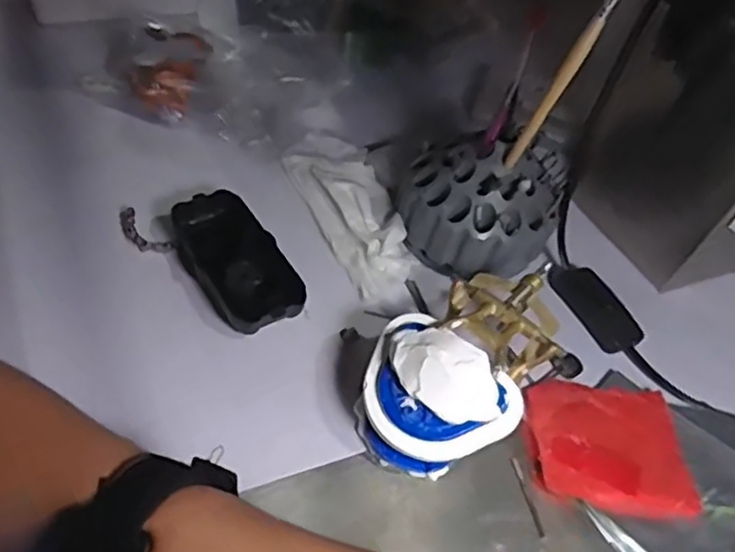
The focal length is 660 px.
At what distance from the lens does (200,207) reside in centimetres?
44.6

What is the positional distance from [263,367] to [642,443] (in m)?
0.22

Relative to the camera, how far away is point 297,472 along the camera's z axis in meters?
0.36

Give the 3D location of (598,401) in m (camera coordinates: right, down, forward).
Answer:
(0.130, 0.073, 0.428)

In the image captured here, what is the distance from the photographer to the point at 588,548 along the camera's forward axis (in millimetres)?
372

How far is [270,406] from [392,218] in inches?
6.59

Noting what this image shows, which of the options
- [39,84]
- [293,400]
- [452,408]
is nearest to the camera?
[452,408]

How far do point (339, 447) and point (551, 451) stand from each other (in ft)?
0.38

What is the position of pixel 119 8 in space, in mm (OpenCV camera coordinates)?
(-235, -254, 588)

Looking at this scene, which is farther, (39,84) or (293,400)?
(39,84)

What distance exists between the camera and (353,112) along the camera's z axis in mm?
576

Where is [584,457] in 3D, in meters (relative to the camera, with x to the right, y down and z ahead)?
(0.114, 0.099, 0.399)

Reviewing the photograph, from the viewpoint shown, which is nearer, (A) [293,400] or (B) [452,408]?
(B) [452,408]

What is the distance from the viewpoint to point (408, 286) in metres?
0.46

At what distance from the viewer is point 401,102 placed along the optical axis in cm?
60.5

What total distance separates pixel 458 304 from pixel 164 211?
8.47 inches

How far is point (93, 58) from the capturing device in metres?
0.53

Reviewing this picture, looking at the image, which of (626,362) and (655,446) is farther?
(626,362)

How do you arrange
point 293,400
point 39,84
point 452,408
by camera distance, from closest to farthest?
point 452,408 → point 293,400 → point 39,84

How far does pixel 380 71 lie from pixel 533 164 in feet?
0.64

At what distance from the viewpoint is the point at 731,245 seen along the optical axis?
482 mm

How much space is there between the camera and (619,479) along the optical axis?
39.5cm

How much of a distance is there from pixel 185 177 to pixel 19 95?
170mm
